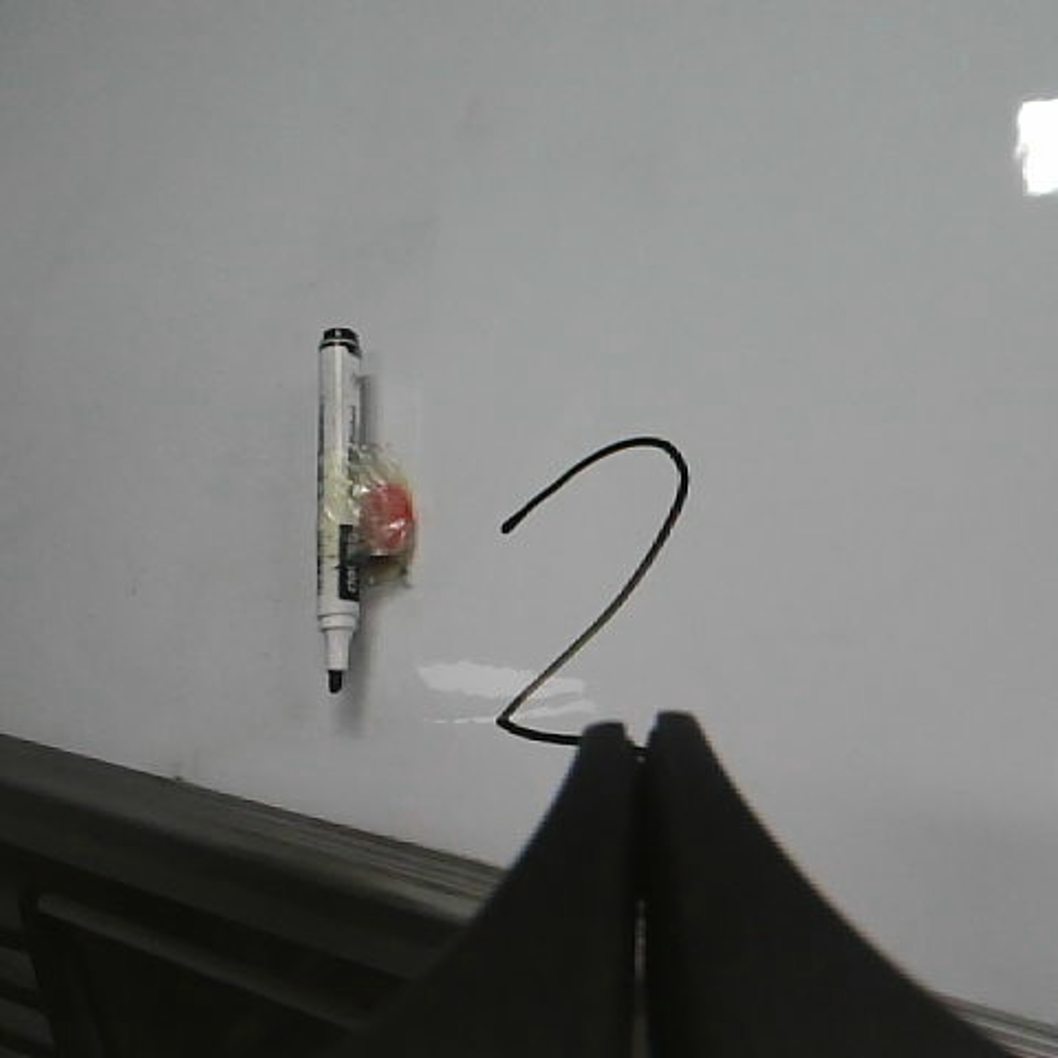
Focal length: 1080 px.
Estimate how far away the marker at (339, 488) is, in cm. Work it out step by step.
Physical span ≈ 13.6 cm
Edges: (339, 329), (339, 688)
Span in pixels = 688 - 329 = 359 px
Distance from the camera = focal length × physical span / span in pixels = 1080 × 13.6 / 359 = 40.9 cm
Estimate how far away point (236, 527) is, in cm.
44.1
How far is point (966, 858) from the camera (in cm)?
30.0
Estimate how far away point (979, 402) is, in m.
0.328
